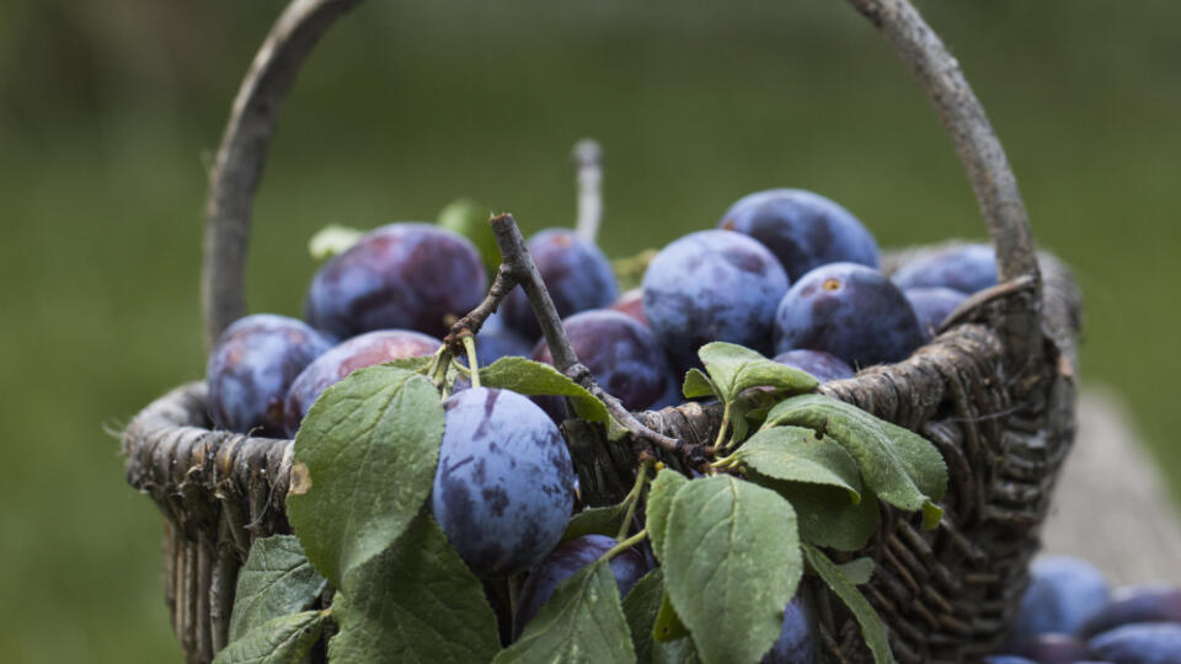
### Can you estimate how wide the dark purple plum at (502, 481) actually is, in centimeters?
To grasp the dark purple plum at (502, 481), the gripper must open about 3.6 centimetres.

### Jaw opening for the green leaf at (363, 466), in centimeters?
For the green leaf at (363, 466), the width is 3.6 centimetres.

### depth of the dark purple plum at (502, 481)
Report lengths in centimeters.
Seen from the camera, the dark purple plum at (502, 481) lies at a depth of 44.0 centimetres.

### Let me check the distance from the green leaf at (363, 466) to the dark purple plum at (502, 481). Report lengths in centimeters.
A straight line from the green leaf at (363, 466) to the dark purple plum at (502, 481) would be 3.5 centimetres long.

